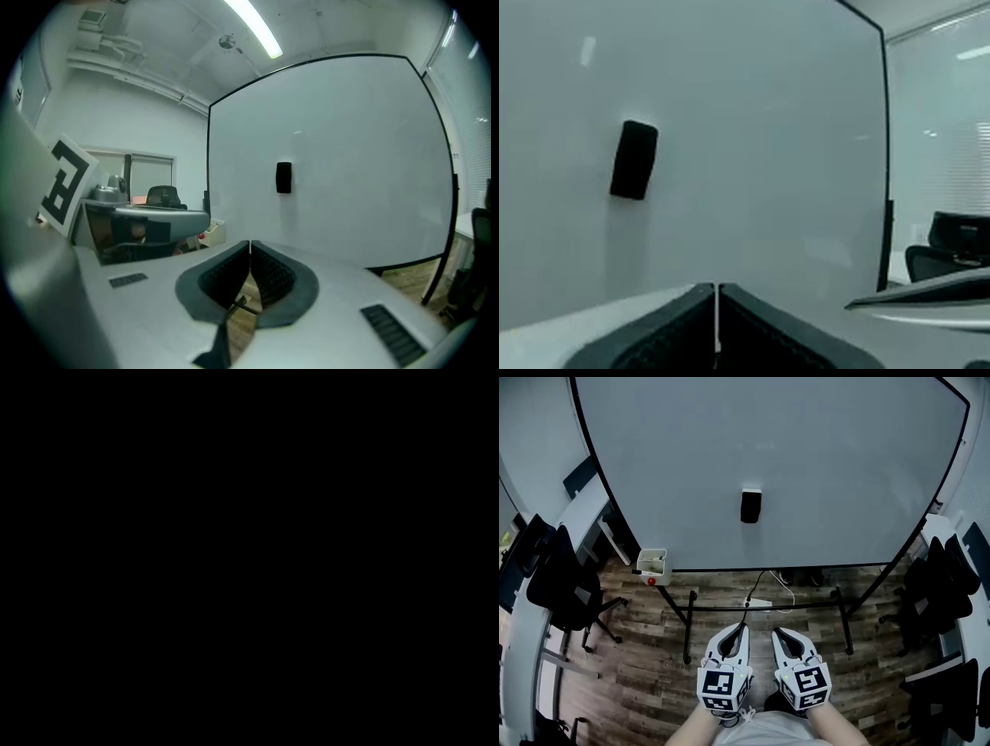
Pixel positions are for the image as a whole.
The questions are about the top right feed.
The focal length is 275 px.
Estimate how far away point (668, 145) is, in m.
0.427
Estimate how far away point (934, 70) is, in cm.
155.0
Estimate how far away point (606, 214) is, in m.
0.376
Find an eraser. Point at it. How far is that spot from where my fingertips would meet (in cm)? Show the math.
Where the fingertips would meet: at (733, 278), depth ≈ 11.0 cm
Eraser: at (631, 160), depth ≈ 38.7 cm
Forward = object depth − fingertip depth = 38.7 − 11.0 = 27.7 cm
Right of the fingertips ≈ -12.7 cm
Down from the fingertips ≈ -4.0 cm
Distance = √(forward² + right² + down²) = √(27.7² + (-12.7)² + (-4.0)²) = 30.7 cm
